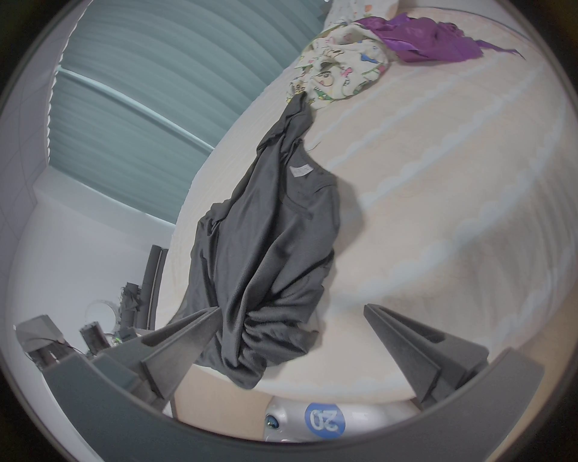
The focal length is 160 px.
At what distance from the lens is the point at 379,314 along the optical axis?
74 millimetres

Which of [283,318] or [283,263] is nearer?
[283,318]

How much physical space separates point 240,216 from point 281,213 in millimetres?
110

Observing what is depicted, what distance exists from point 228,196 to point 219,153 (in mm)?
638

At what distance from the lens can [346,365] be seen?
0.100m

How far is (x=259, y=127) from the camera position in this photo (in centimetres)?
48.4

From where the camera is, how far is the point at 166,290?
636 millimetres

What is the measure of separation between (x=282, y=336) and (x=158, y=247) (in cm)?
268.1

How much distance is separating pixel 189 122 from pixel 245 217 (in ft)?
5.406

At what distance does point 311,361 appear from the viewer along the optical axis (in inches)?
4.73

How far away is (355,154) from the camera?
17.1cm

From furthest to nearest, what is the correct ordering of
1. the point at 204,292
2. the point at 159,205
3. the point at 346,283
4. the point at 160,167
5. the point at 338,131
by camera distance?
1. the point at 159,205
2. the point at 160,167
3. the point at 204,292
4. the point at 338,131
5. the point at 346,283

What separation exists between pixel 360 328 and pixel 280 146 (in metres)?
0.296

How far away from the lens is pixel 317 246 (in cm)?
14.5

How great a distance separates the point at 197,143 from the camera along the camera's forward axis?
137.4 cm

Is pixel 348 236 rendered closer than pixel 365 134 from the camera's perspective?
Yes

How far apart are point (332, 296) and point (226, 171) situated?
555mm

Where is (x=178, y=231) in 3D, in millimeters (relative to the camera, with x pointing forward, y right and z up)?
(882, -713, 0)

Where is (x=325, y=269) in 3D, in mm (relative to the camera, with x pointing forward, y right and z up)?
(142, 35, -36)

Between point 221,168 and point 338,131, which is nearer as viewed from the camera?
point 338,131

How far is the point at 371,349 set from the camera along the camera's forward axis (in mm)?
95

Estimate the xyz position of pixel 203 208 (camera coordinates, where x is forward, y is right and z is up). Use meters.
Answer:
(0.578, -0.344, 0.093)

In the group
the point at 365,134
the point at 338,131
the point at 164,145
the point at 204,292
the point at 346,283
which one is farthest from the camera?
the point at 164,145
